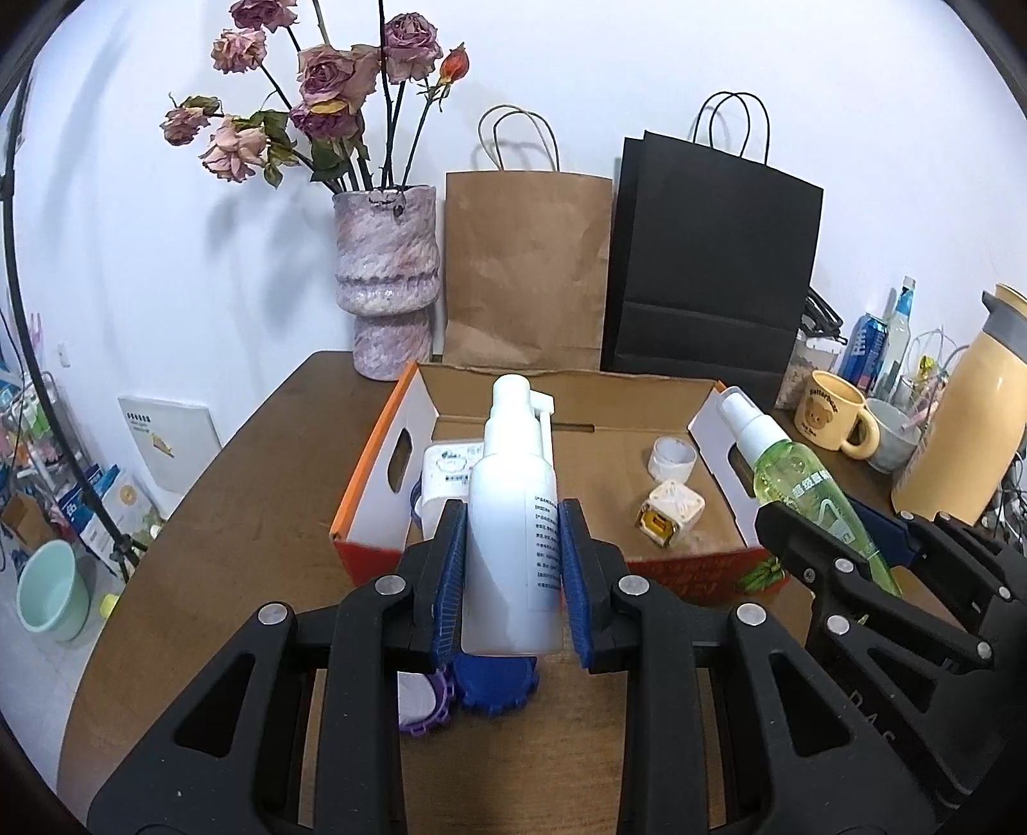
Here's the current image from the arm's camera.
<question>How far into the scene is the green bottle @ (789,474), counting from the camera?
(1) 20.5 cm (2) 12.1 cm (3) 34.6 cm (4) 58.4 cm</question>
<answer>2</answer>
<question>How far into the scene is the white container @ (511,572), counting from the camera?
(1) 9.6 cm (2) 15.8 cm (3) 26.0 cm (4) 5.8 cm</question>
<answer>1</answer>
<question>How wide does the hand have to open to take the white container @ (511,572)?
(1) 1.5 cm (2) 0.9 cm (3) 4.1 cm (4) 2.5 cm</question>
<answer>4</answer>
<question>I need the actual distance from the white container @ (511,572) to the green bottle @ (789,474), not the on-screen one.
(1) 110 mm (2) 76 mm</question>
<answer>1</answer>
